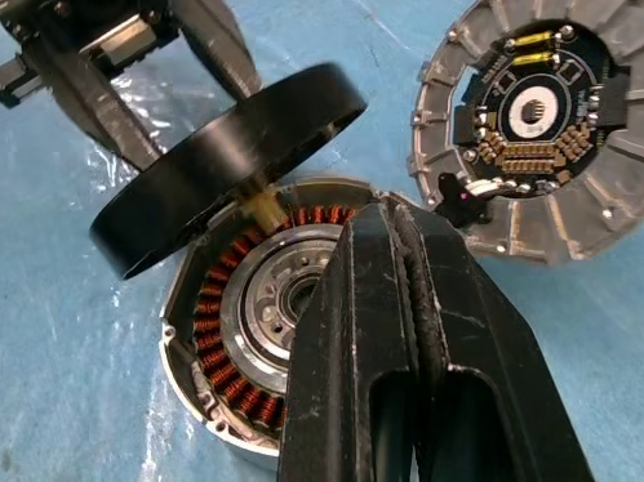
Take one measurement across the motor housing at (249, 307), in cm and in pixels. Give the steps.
Real size ≈ 8.6 cm
Edge pixels: (204, 426), (299, 179)
Apparent size = √((299 − 204)² + (426 − 179)²) = 265 px
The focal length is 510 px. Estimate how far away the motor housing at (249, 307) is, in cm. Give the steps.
Depth = focal length × real size ÷ apparent size = 510 × 8.6 ÷ 265 = 16.6 cm
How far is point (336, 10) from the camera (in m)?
0.318
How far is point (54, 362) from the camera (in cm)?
19.1
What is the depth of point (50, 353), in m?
0.194
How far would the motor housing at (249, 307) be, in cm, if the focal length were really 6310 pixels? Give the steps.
Depth = focal length × real size ÷ apparent size = 6310 × 8.6 ÷ 265 = 204.8 cm
